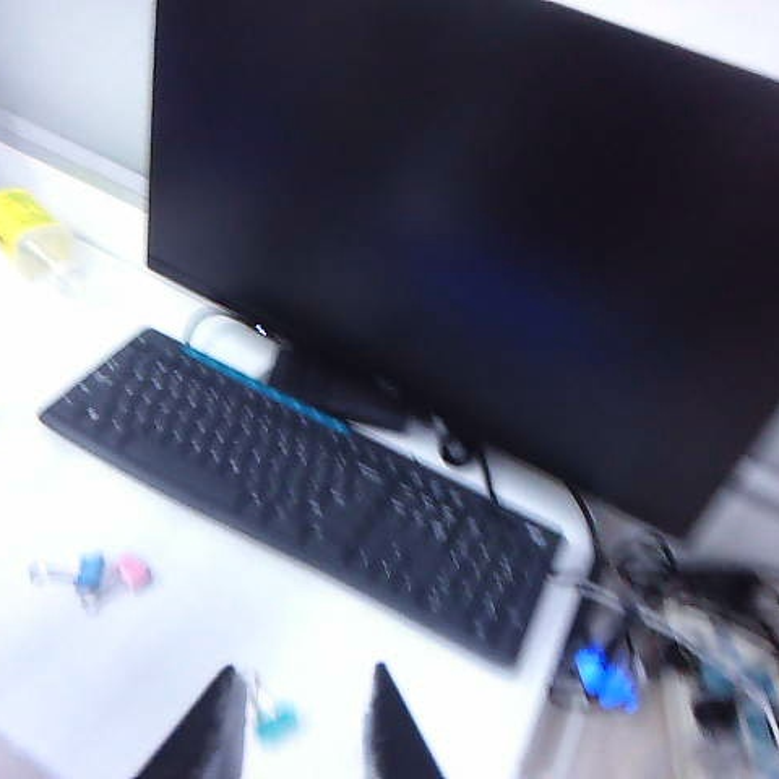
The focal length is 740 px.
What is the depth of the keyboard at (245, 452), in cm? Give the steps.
Real size ≈ 43.0 cm
Edge pixels: (89, 373), (536, 601)
Size in the image = √((536 - 89)² + (601 - 373)²) = 502 px
Depth = focal length × real size / size in the image = 740 × 43.0 / 502 = 63.4 cm
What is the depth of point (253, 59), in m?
0.536
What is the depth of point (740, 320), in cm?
47.1
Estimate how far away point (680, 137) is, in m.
0.434
